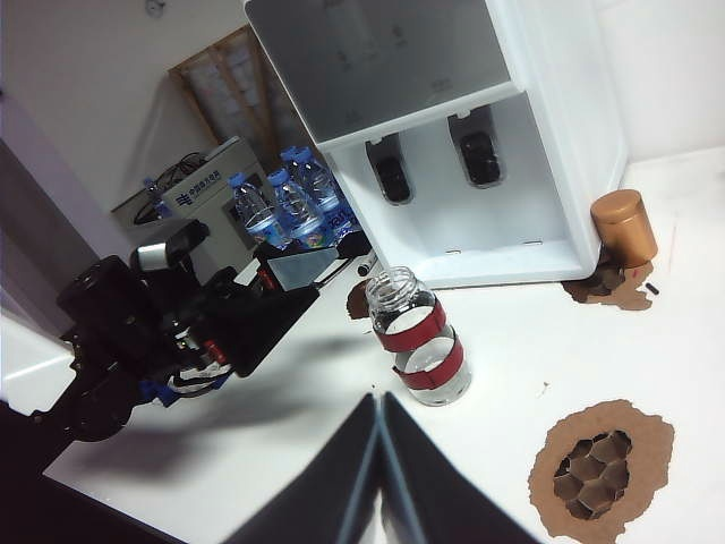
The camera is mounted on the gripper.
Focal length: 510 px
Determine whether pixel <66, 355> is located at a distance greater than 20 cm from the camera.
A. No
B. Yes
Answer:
B
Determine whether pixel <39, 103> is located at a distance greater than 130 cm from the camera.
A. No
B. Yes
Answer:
B
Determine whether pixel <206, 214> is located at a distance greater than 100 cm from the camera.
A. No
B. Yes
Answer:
B
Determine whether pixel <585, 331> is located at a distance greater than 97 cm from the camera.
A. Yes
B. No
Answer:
B
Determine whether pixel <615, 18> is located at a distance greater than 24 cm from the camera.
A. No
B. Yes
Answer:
B
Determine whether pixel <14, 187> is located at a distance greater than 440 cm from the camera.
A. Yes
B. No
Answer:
B
